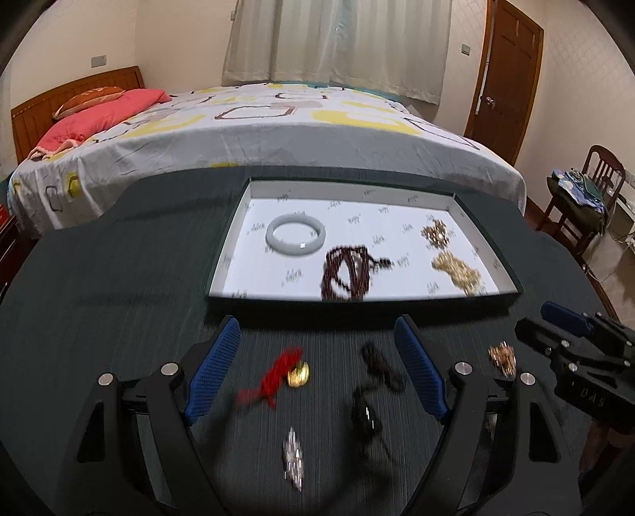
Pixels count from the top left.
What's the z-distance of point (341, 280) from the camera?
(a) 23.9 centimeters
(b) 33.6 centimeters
a
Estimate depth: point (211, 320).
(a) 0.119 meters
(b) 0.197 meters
b
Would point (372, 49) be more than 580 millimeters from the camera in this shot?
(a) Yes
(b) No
a
